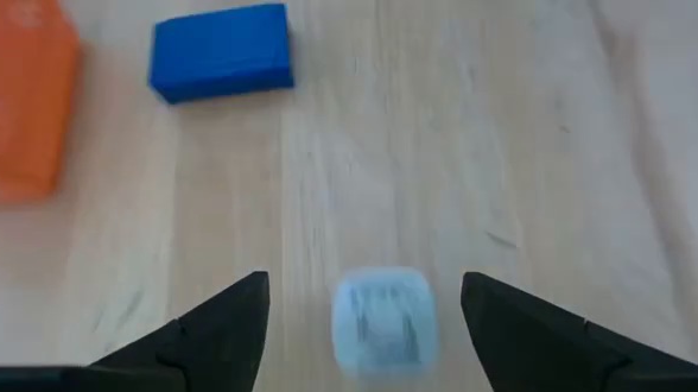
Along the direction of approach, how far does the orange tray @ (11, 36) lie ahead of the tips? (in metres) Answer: 0.059 m
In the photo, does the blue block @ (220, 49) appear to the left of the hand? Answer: yep
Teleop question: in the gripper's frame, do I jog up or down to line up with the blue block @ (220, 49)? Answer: up
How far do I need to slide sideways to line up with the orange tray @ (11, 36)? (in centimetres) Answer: left: 12.9 cm
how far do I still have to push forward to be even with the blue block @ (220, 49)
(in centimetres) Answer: 8.1 cm
